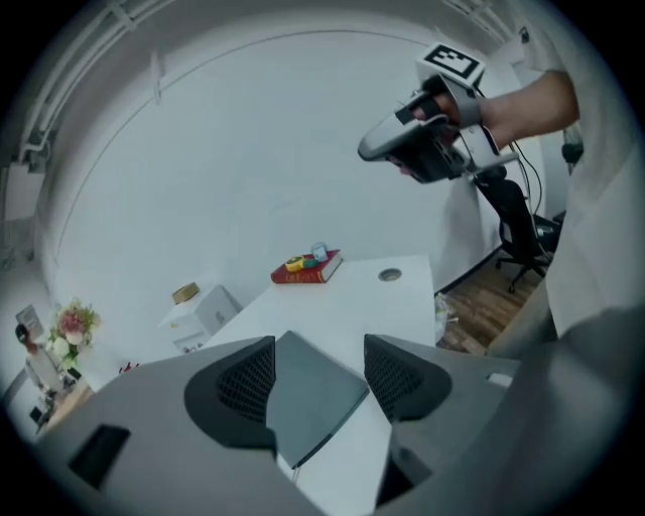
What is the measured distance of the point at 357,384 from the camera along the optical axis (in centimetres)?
18.5

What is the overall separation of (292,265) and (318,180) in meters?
0.45

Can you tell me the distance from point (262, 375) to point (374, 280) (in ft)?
1.32

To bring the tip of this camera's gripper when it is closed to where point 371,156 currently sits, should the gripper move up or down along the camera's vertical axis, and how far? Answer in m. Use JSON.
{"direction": "up", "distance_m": 0.177}

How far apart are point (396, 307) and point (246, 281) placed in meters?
0.78

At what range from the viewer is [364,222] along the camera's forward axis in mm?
819

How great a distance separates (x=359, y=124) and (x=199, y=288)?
1216 mm

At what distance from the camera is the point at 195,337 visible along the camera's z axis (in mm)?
537

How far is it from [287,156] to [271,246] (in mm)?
462

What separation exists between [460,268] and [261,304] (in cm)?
156.1

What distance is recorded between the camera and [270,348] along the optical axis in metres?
0.08

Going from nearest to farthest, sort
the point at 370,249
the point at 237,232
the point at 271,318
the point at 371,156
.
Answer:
the point at 371,156 → the point at 271,318 → the point at 237,232 → the point at 370,249

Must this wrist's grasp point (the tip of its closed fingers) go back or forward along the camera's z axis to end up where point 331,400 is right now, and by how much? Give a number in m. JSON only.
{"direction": "forward", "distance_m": 0.064}

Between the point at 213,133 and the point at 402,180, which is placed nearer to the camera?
the point at 213,133

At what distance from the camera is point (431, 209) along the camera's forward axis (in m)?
0.87

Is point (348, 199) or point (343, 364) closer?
point (343, 364)

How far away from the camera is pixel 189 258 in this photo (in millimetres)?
711

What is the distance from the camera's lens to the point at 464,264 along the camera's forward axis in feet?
3.57

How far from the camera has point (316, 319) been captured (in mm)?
367

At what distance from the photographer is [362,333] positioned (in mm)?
284

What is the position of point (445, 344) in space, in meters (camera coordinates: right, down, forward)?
(0.805, 0.548, 0.754)

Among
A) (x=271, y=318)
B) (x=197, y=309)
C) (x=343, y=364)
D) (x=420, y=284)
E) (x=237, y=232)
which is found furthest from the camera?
(x=237, y=232)

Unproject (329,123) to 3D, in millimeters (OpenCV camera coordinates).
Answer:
(37, -700, 628)

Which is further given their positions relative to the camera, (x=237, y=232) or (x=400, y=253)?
(x=400, y=253)

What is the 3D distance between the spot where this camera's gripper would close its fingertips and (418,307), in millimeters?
260

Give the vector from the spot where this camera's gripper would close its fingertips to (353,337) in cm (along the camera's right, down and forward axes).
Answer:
(5.5, 10.1, 17.3)

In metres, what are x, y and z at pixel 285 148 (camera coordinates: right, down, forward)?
(-0.177, -0.545, 0.641)
